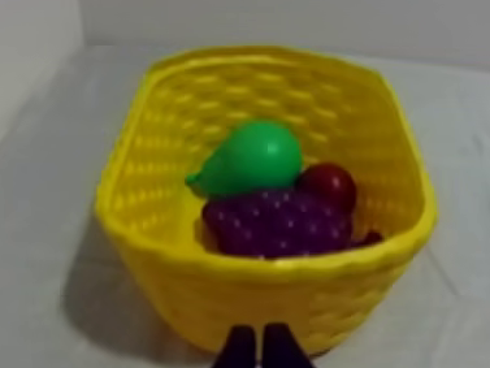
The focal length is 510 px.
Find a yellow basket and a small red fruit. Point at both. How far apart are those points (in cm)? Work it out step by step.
Yellow basket: pixel (217, 86), depth ≈ 41.0 cm
Small red fruit: pixel (324, 180), depth ≈ 37.9 cm
Offset across the image ≈ 11.5 cm
Depth offset = 41.0 - 37.9 = 3.1 cm
Total distance = √(offset across the image² + depth offset²) = √(11.5² + 3.1²) = 11.9 cm
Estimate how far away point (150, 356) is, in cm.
31.5
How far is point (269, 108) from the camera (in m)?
0.43
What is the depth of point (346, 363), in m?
0.31
